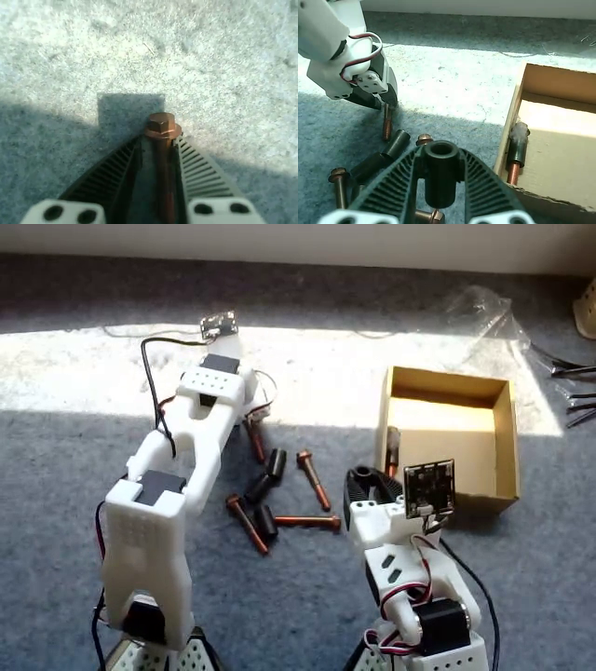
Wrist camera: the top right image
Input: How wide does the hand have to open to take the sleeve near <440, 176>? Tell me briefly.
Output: About 2.0 cm across.
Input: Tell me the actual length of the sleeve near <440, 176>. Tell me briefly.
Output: Probably 3.9 cm.
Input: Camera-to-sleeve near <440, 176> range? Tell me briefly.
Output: The camera is 11.4 cm from the sleeve near <440, 176>.
